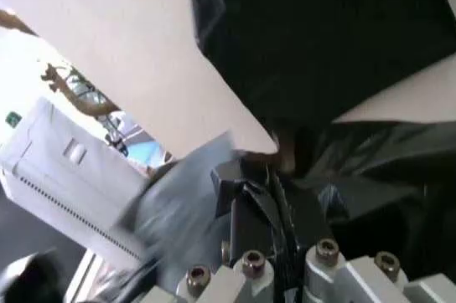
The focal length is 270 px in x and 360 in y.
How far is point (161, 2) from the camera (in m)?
0.501
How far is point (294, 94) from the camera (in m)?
0.463
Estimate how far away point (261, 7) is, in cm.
38.5
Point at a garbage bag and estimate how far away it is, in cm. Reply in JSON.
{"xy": [303, 50], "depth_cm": 40.3}
